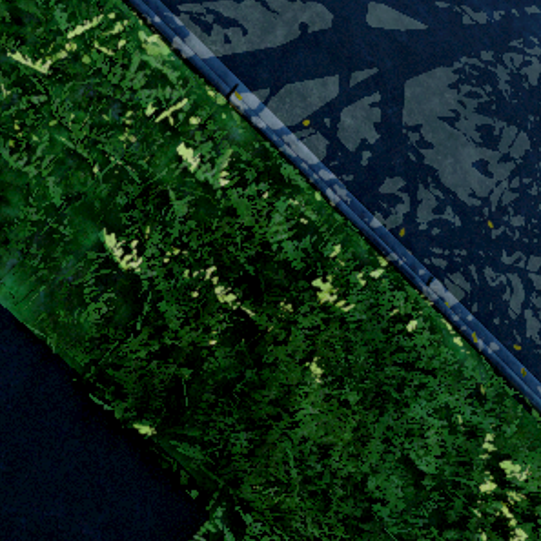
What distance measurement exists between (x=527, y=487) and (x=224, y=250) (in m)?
3.68

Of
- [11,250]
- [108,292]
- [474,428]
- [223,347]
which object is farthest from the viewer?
[474,428]

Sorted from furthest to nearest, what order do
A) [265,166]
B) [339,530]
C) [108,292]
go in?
1. [265,166]
2. [339,530]
3. [108,292]

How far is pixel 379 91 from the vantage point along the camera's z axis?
6.51 m

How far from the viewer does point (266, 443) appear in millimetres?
4736

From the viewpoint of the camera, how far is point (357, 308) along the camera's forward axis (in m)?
5.48

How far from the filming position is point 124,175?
179 inches

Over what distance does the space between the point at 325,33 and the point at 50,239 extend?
153 inches

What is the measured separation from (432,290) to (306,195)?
1759 millimetres

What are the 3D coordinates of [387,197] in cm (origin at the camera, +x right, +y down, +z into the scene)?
(117, -79, 622)

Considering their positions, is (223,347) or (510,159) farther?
(510,159)

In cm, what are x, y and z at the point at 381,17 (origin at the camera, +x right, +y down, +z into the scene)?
(129, -300, 682)

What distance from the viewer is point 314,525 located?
4.73 m

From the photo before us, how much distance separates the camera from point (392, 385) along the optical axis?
18.6ft

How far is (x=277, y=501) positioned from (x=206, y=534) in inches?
23.4

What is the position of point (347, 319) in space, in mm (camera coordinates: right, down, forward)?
(662, 418, 5531)

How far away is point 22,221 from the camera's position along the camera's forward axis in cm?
402

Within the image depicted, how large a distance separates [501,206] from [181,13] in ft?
14.1

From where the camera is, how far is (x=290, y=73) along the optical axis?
5869 millimetres

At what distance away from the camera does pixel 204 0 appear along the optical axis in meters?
5.48

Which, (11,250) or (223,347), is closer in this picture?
(11,250)

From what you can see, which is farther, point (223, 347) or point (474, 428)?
point (474, 428)

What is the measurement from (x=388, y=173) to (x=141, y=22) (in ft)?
9.82
